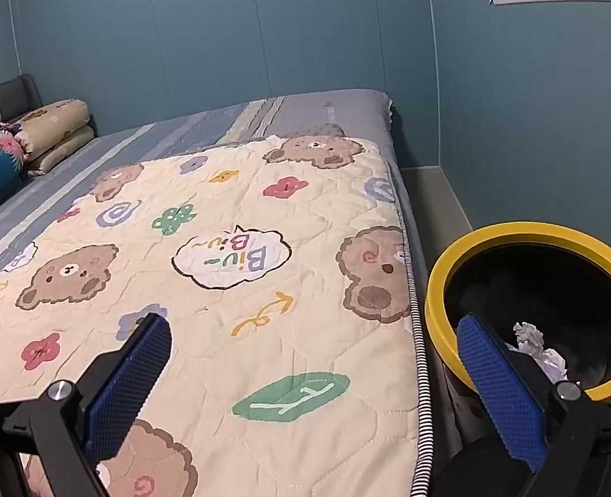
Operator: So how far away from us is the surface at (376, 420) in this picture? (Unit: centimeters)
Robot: 26.6 centimeters from the camera.
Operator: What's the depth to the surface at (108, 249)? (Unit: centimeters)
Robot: 62.0 centimeters or so.
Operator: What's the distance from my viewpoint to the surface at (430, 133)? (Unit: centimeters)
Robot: Close to 174.4 centimeters.
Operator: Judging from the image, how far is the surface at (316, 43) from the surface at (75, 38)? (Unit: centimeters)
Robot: ~154.0 centimeters
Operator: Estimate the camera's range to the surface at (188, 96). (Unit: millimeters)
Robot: Maybe 1785 millimeters.
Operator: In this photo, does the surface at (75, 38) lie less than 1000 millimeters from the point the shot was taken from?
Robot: no
